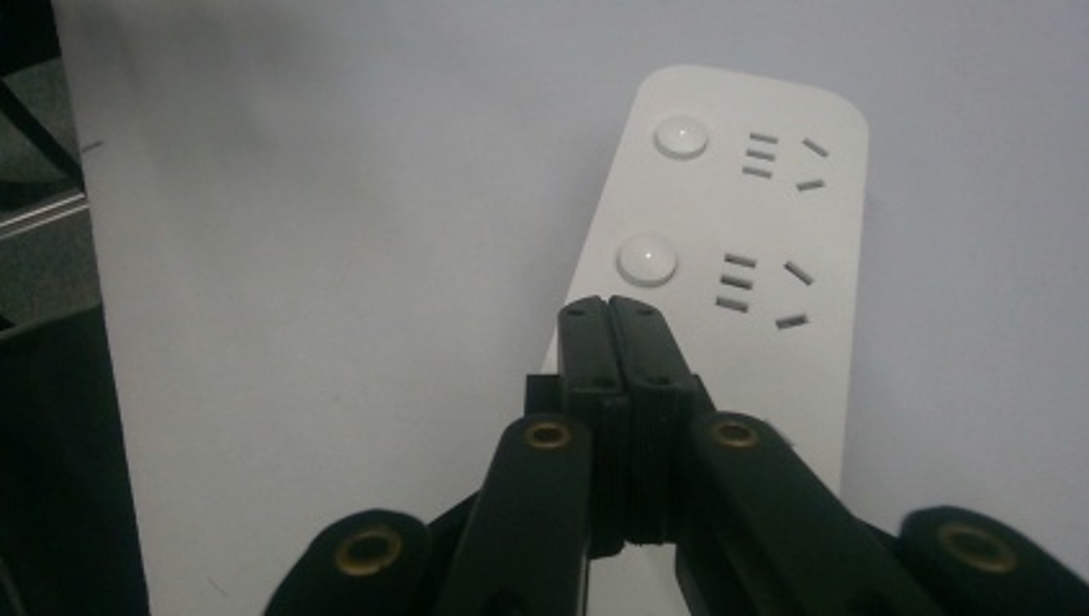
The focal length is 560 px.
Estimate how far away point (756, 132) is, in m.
0.160
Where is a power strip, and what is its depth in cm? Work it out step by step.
Pixel: (723, 239)
Opposite edges: (579, 262), (852, 285)
Size in pixels = sqrt((852 - 579)^2 + (285 - 262)^2) = 274 px
True size: about 6.7 cm
Distance from the camera = focal length * true size / size in pixels = 560 * 6.7 / 274 = 13.7 cm
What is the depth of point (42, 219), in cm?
108.0
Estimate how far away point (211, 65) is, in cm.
23.0
